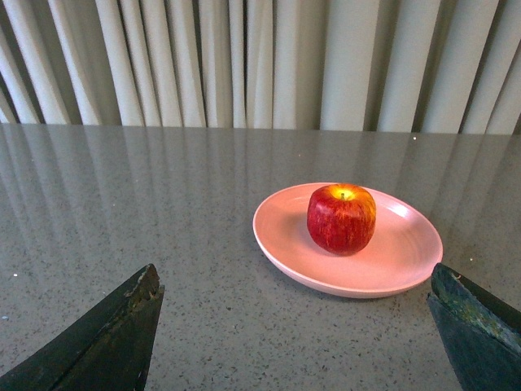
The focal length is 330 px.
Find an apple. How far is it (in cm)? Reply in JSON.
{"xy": [342, 218], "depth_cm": 30.2}
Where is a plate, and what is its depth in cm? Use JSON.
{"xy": [407, 261], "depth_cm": 32.8}
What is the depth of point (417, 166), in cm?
56.4
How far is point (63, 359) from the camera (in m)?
0.06
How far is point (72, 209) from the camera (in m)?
0.42
